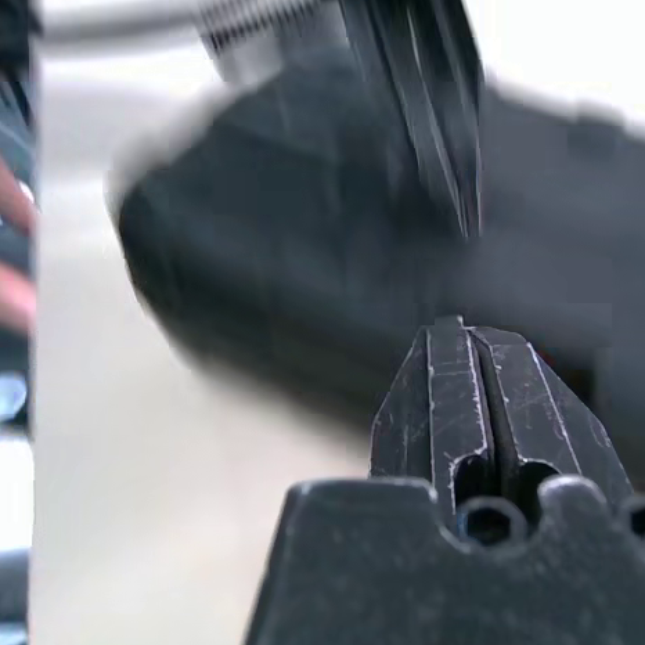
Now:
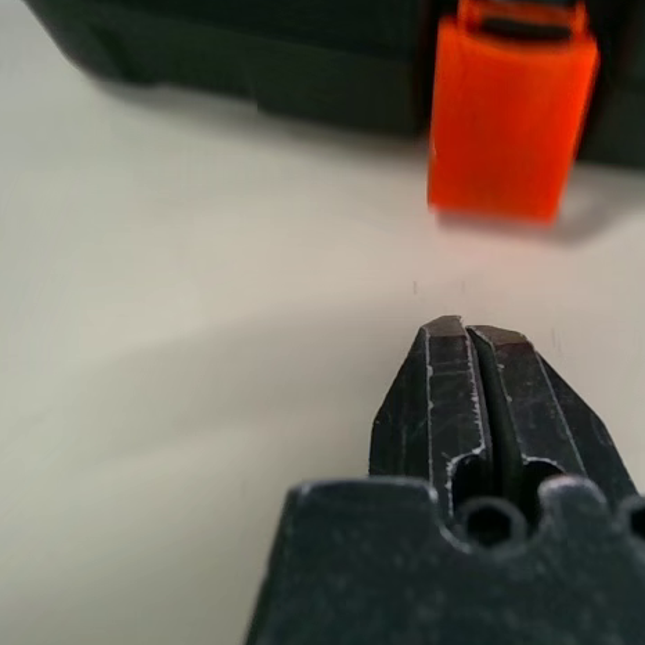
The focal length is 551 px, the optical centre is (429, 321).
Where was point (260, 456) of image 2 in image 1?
out of view
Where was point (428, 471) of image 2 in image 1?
on the gripper
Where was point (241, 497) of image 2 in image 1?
out of view
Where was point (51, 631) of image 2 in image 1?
out of view
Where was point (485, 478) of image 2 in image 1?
on the gripper
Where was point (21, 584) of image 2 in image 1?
out of view
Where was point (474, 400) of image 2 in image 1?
on the gripper
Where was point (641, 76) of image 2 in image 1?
hidden
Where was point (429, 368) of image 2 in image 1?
on the gripper
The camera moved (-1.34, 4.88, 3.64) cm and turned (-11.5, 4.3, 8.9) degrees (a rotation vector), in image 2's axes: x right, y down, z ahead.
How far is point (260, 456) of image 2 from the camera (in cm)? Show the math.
In image 1: out of view, so can't triangulate
Estimated depth ≈ 9.8 cm
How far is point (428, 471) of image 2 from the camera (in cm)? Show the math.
In image 1: it moves with the camera, so can't triangulate
Estimated depth ≈ 6.2 cm
